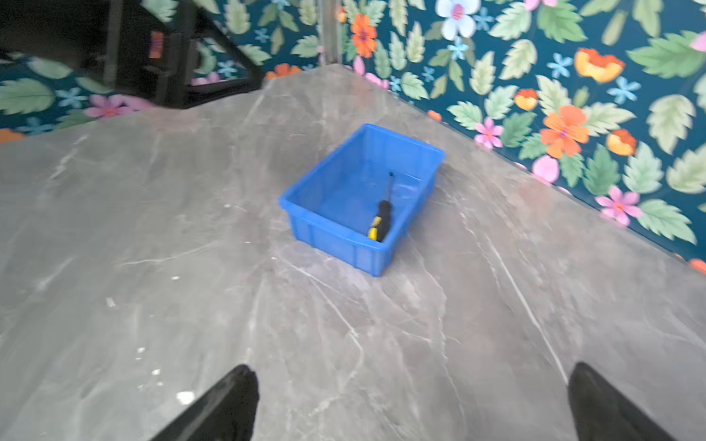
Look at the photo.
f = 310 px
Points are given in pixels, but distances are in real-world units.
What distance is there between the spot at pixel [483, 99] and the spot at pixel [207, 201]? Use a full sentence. As the crow flies, the spot at pixel [483, 99] to the spot at pixel [207, 201] is 475 millimeters.
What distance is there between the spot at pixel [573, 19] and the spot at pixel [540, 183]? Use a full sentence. As the crow flies, the spot at pixel [573, 19] to the spot at pixel [540, 183] is 227 millimeters.
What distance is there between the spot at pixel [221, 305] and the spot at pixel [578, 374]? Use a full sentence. As the crow flies, the spot at pixel [221, 305] to the spot at pixel [578, 374] is 331 millimeters.
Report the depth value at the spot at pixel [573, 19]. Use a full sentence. Along the camera's viewing axis, the spot at pixel [573, 19] is 379 millimeters out.
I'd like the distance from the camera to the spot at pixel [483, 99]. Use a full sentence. Relative to the camera, the spot at pixel [483, 99] sits at a depth of 538 millimeters.
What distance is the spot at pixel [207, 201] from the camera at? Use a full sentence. The camera sees the spot at pixel [207, 201] at a depth of 455 millimeters.
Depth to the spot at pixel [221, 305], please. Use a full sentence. The depth at the spot at pixel [221, 305] is 348 millimeters.
